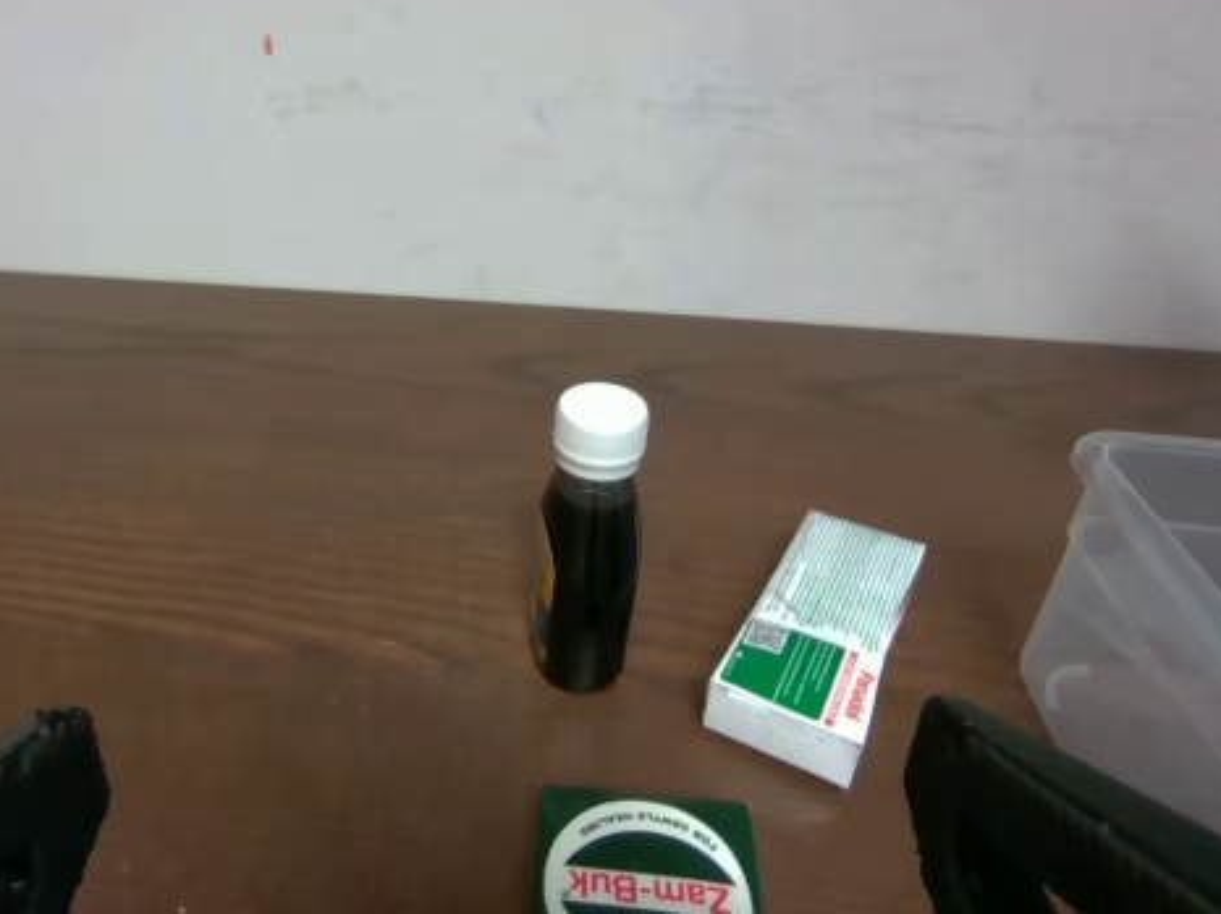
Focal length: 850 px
Q1. How wide is the white cap near 598,412 from the gripper's point of view?
A1. It's about 28 millimeters across.

Q2. Depth-wise, which is further back, the green Zam-Buk box near 640,852 or the white-and-green box near 797,679?
A2. I'd go with the white-and-green box.

Q3. Along the viewing direction, how far away is the container near 1169,656?
A3. I'd estimate 259 millimeters.

